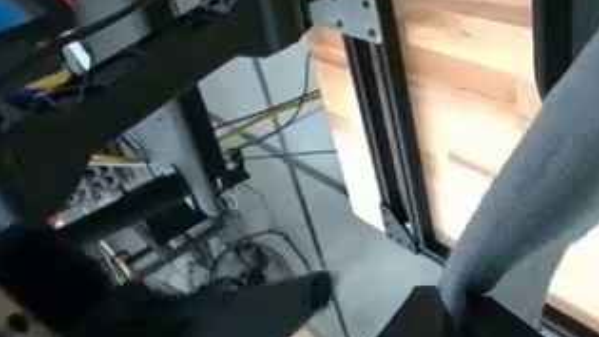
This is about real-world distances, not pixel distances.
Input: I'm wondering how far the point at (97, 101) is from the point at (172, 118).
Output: 56.7 cm
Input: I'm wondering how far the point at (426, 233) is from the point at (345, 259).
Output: 265.0 cm
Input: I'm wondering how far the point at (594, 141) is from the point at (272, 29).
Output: 45.2 cm
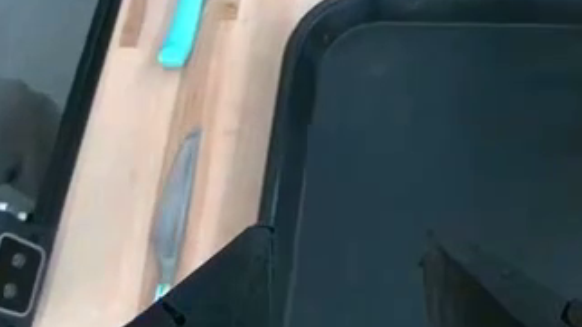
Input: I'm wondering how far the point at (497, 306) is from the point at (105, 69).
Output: 41.8 cm
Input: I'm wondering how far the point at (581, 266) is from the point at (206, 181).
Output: 23.5 cm
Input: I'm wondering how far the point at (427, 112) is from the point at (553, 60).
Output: 9.3 cm
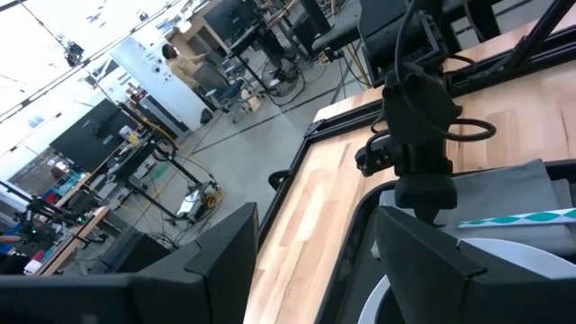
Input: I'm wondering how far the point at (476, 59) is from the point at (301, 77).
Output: 403.0 cm
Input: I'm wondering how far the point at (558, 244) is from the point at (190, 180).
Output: 378.3 cm
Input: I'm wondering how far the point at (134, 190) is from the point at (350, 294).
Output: 333.0 cm
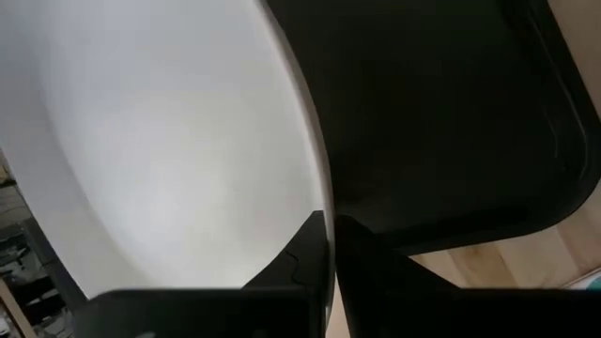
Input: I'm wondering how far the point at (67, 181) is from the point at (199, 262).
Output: 12.1 cm
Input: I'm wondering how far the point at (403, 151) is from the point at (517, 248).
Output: 12.7 cm
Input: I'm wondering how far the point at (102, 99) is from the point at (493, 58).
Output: 26.4 cm
